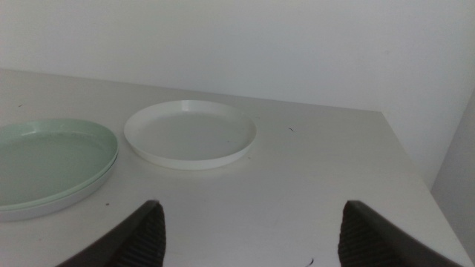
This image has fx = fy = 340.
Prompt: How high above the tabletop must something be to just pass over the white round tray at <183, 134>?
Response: Around 0.6 in

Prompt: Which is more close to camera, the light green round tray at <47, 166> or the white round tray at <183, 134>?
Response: The light green round tray

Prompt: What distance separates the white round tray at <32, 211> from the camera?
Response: Around 12.9 in

